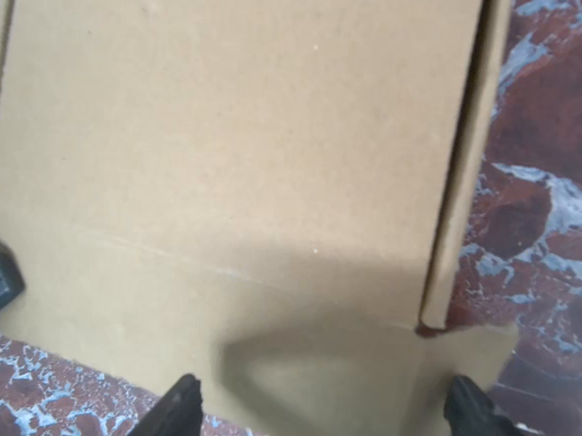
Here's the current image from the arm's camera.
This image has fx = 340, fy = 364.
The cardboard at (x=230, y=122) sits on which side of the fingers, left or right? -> left
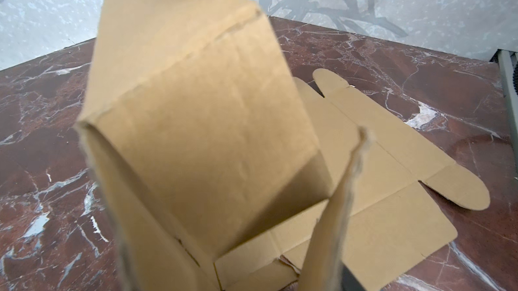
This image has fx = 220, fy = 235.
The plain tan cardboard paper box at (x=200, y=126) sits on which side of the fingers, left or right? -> left
